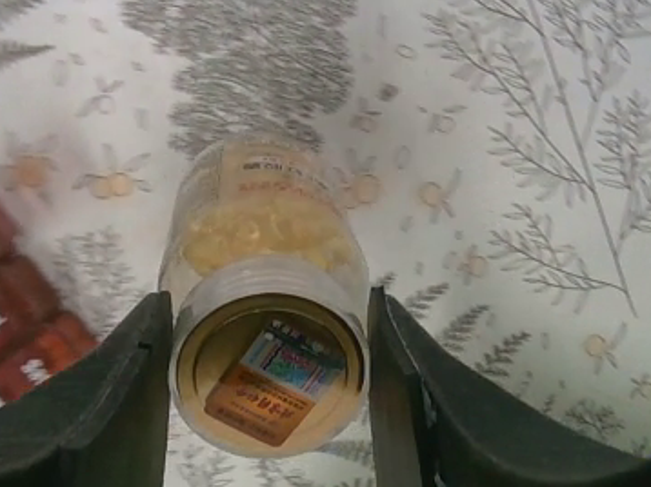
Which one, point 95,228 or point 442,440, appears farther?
point 95,228

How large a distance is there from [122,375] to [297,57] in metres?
0.188

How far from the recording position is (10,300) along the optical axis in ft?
0.871

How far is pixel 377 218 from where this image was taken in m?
0.275

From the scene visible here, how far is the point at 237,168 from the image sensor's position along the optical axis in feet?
0.601

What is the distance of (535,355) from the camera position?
0.286 metres

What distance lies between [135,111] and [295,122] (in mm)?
62

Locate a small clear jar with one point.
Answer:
(268, 360)

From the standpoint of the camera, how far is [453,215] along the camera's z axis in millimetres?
274

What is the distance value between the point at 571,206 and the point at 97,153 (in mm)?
182

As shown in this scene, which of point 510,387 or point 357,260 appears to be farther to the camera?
point 510,387

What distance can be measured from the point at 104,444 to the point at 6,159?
233mm

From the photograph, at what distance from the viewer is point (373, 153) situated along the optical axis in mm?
269

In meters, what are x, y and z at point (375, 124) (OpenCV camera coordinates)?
(0.018, -0.044, 0.266)

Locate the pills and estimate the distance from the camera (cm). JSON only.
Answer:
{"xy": [257, 229], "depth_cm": 15.4}

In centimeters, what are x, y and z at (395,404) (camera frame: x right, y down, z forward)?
(0.9, 2.0, 9.0)

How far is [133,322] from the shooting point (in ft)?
0.409

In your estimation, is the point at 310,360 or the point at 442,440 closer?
the point at 442,440

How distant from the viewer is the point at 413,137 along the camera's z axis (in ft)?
0.876
